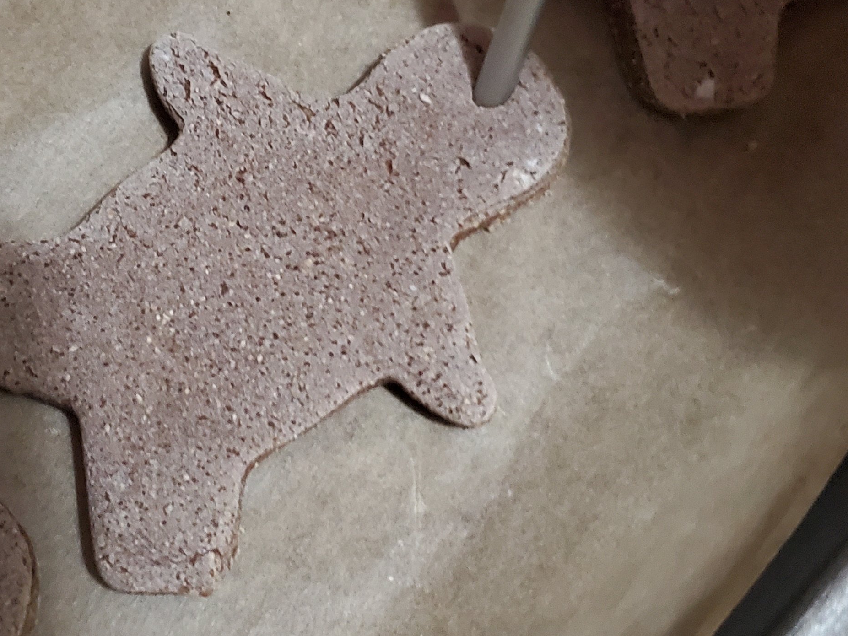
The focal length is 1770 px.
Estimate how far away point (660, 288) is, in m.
0.230
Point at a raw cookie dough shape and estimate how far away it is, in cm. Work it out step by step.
Location: (249, 287)
Edge pixels: (72, 409), (548, 80)
Size in pixels = sqrt((548 - 72)^2 + (409 - 80)^2) = 579 px
Physical size: about 7.1 cm
Distance = focal length * physical size / size in pixels = 1770 * 7.1 / 579 = 21.7 cm
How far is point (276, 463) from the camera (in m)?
0.219
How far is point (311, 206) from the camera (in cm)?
21.9
